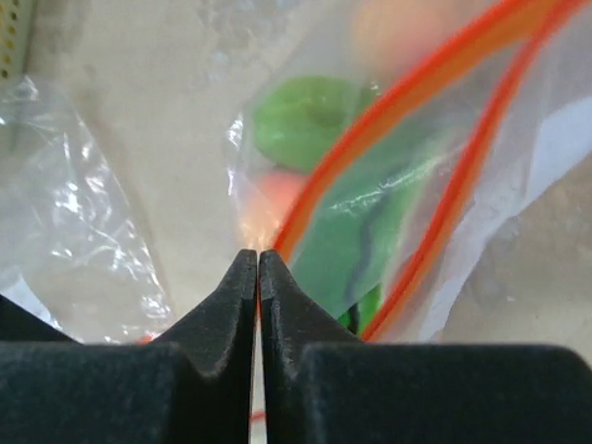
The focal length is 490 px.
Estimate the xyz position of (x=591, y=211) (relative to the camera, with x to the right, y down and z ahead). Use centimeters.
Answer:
(15.4, -0.6, 26.5)

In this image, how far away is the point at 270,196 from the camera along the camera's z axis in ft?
1.11

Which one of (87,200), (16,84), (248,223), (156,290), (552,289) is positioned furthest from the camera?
(16,84)

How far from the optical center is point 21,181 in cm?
45.1

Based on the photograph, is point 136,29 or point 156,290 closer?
point 156,290

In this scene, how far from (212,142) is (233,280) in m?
0.27

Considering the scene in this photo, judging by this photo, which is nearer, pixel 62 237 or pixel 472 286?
pixel 472 286

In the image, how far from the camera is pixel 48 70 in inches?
17.99

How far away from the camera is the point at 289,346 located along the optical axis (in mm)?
77

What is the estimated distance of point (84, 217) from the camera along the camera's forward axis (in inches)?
16.21

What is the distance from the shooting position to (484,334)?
280mm

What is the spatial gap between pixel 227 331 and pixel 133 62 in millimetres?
383

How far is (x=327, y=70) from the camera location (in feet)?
1.10

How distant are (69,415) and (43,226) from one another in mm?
454

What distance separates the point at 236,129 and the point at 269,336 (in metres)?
0.29

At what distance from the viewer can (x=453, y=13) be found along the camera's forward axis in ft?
1.00

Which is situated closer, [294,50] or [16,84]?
[294,50]

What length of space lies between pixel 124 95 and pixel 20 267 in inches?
7.27

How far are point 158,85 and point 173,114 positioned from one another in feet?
0.10

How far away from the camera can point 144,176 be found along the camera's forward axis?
0.39 meters

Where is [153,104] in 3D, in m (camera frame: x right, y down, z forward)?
(-0.117, -0.097, 0.397)

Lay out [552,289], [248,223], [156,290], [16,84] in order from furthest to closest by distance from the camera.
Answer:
[16,84] → [156,290] → [248,223] → [552,289]

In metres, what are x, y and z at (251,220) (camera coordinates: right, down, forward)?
(-0.031, -0.001, 0.345)
